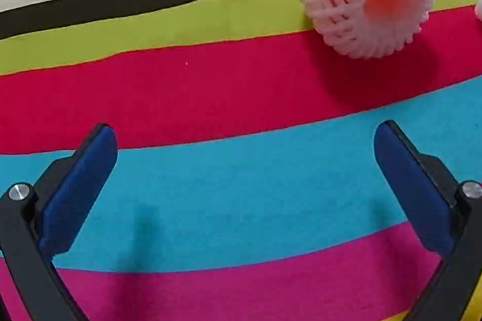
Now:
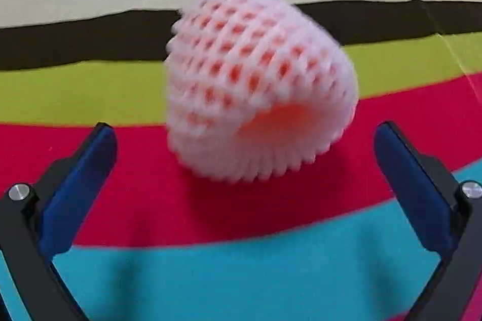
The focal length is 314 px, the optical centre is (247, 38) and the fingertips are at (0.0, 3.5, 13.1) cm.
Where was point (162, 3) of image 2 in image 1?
out of view
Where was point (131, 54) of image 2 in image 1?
out of view
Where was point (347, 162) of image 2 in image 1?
[434, 51]
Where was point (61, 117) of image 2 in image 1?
[190, 39]
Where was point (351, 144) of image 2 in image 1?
[432, 39]
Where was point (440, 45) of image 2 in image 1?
out of view
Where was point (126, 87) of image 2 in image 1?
[247, 12]
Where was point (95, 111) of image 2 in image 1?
[221, 32]
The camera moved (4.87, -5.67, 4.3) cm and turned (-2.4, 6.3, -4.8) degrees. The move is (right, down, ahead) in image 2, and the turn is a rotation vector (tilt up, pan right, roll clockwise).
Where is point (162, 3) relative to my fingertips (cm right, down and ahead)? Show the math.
Match in image 1: out of view, so can't triangulate
Depth by eye ≈ 22.4 cm
Right of the camera ≈ -6.2 cm
Down from the camera ≈ -2.6 cm
Offset = (right, down, depth) - fingertips = (-6.2, -2.6, 22.4) - (0.0, 3.5, 13.1) = (-6.2, -6.1, 9.3) cm
If I closed now, would that point be between the fingertips? no
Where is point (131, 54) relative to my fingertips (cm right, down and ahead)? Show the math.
Match in image 1: out of view, so can't triangulate
Depth by eye ≈ 18.9 cm
Right of the camera ≈ -7.4 cm
Down from the camera ≈ 1.0 cm
Offset = (right, down, depth) - fingertips = (-7.4, 1.0, 18.9) - (0.0, 3.5, 13.1) = (-7.4, -2.5, 5.8) cm
If I closed now, would that point be between the fingertips? no
